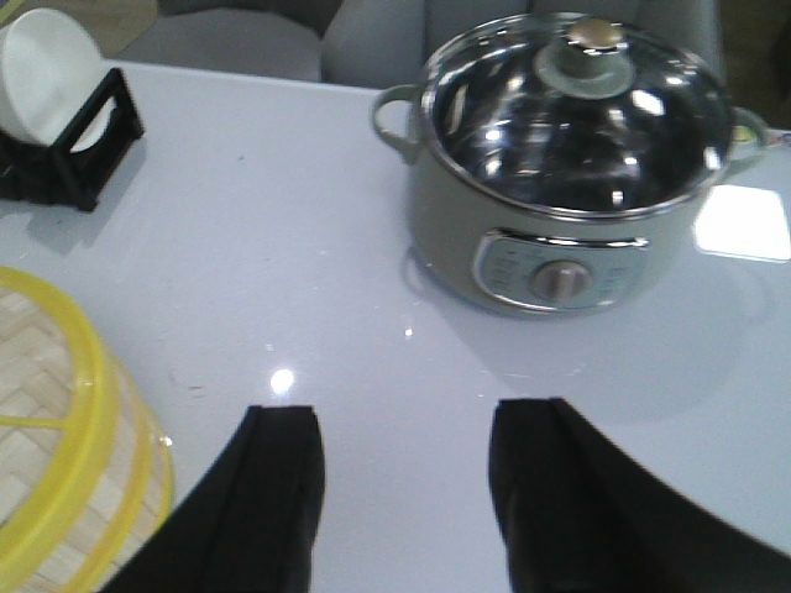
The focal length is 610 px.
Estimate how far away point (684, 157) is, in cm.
43.6
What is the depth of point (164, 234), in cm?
57.4
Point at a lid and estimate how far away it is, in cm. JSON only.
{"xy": [619, 104], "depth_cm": 44.3}
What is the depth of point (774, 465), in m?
0.45
